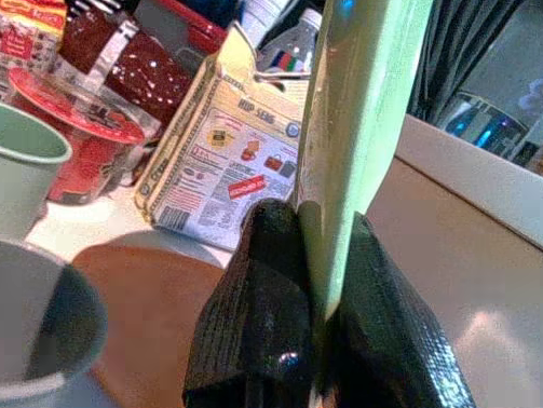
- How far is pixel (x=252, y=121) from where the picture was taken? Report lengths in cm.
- 43.7 centimeters
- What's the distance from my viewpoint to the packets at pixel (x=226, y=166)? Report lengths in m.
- 0.452 meters
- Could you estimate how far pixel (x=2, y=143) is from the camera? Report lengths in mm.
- 301 millimeters
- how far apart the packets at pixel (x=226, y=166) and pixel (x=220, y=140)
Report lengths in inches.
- 1.2 inches
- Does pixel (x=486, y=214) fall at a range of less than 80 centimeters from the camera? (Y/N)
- Y
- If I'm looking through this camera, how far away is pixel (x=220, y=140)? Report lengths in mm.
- 435 millimeters
